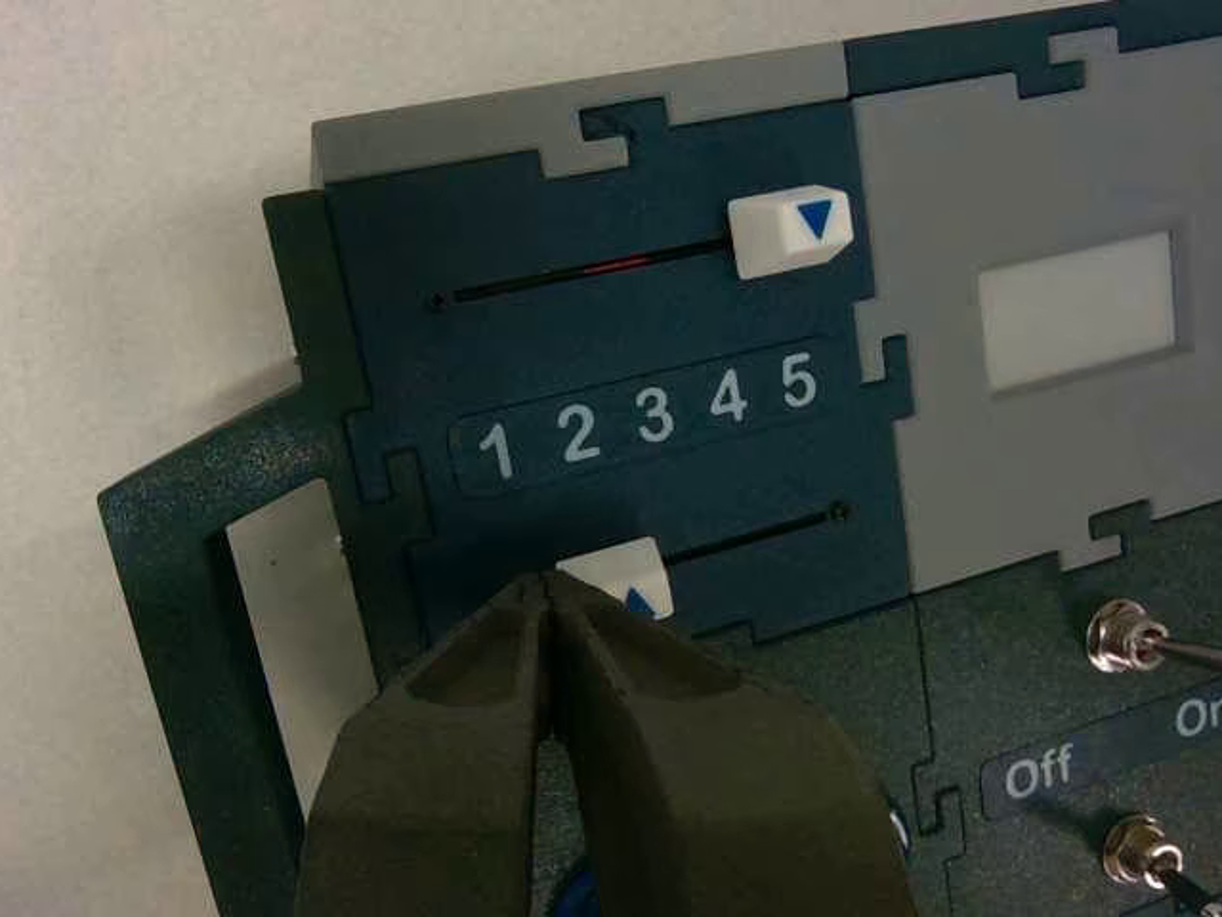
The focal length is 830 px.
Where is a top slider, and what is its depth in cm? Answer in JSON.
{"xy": [787, 230], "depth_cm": 13.7}
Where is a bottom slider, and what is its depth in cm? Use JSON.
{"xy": [617, 568], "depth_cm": 14.7}
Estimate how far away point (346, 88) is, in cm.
21.4
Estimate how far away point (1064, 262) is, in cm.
16.8
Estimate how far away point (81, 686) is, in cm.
21.7
